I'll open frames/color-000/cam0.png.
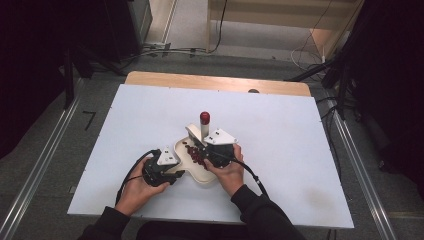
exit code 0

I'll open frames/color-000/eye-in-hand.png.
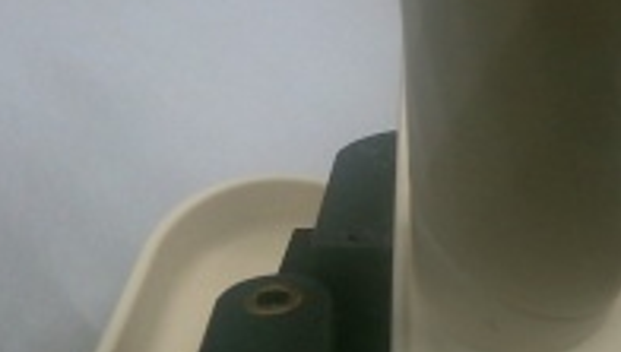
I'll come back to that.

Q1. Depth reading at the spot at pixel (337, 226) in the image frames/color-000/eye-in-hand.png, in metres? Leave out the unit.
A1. 0.087

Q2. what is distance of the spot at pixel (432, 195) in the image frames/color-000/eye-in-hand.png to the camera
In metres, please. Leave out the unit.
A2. 0.069

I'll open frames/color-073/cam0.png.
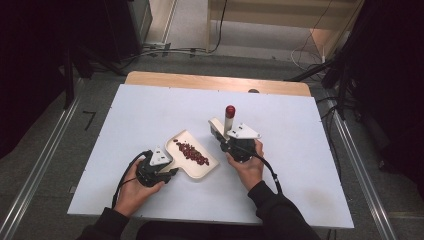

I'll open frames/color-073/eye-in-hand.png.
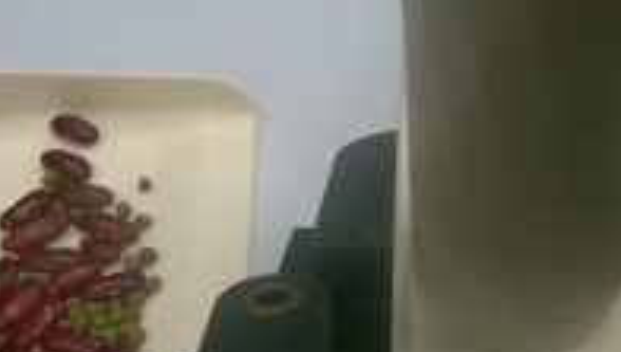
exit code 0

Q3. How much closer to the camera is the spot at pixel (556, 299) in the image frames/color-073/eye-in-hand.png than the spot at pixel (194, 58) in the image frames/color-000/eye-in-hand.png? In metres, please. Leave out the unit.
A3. 0.198

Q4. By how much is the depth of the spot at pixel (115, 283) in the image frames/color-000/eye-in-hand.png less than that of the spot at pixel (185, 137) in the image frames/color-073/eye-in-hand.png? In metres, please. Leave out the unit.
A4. 0.042

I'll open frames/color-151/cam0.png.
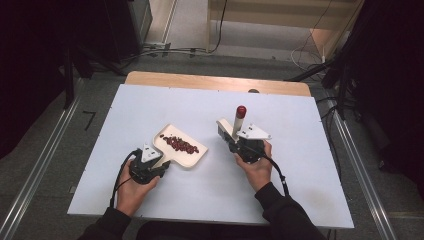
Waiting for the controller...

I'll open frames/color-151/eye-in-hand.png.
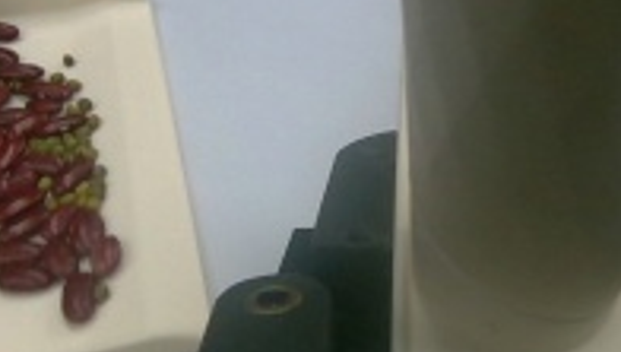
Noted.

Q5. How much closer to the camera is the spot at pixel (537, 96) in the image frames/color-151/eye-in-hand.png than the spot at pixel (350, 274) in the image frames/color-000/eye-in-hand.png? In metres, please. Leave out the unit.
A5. 0.029

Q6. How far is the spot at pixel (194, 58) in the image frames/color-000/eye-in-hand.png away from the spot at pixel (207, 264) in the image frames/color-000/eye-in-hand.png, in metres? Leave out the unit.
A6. 0.105

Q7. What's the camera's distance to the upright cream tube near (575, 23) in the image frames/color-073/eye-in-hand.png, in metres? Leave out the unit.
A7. 0.048

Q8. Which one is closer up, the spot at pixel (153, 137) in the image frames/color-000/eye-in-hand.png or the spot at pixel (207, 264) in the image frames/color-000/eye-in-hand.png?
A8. spot at pixel (207, 264) in the image frames/color-000/eye-in-hand.png

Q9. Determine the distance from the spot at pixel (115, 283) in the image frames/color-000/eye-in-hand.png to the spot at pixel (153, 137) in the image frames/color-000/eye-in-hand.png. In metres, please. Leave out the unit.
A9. 0.058

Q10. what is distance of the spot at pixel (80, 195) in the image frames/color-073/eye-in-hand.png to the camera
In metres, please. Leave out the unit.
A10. 0.214

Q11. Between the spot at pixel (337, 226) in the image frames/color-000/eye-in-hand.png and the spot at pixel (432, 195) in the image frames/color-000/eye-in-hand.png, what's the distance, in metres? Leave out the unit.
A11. 0.020

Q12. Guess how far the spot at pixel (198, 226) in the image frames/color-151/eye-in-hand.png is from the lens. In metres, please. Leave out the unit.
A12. 0.215

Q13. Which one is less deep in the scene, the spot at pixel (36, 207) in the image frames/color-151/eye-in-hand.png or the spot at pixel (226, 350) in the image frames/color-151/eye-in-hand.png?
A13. spot at pixel (226, 350) in the image frames/color-151/eye-in-hand.png

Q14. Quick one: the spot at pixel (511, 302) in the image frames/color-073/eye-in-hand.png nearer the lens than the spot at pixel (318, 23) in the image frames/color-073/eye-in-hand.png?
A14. yes

